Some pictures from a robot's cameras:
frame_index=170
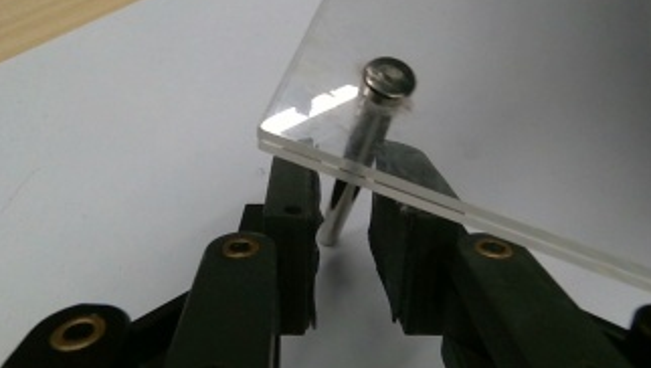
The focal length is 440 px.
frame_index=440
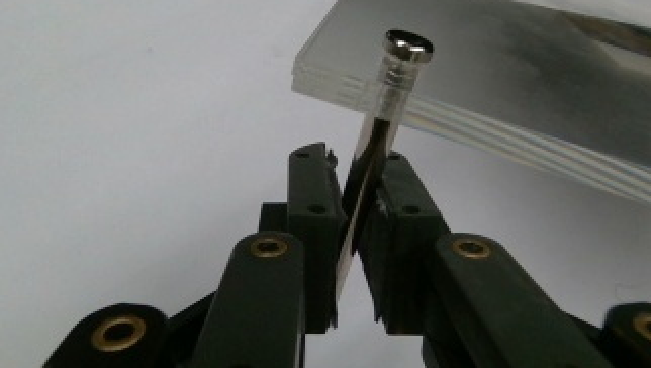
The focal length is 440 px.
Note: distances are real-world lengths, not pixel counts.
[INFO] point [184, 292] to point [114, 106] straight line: 4 inches
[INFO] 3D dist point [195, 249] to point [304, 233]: 4 inches
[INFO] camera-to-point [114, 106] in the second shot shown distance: 8 inches
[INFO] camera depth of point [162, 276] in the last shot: 6 inches
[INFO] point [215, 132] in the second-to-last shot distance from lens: 6 inches
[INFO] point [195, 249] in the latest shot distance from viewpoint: 6 inches
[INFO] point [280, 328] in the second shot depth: 2 inches
